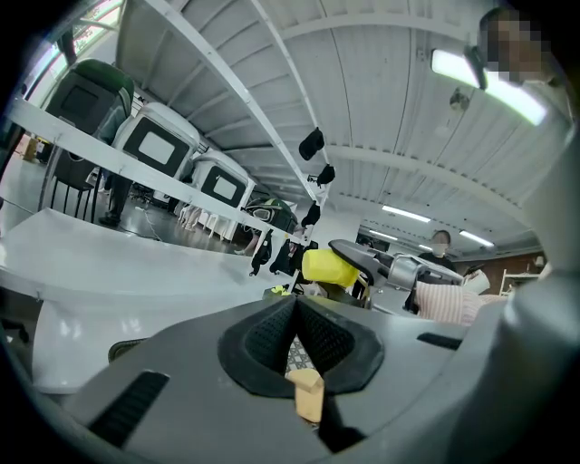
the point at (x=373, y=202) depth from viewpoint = 3.65 m.
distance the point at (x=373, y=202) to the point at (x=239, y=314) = 4.39 m.
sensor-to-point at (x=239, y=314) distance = 0.07 m.
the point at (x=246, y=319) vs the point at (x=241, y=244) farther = The point at (x=241, y=244).
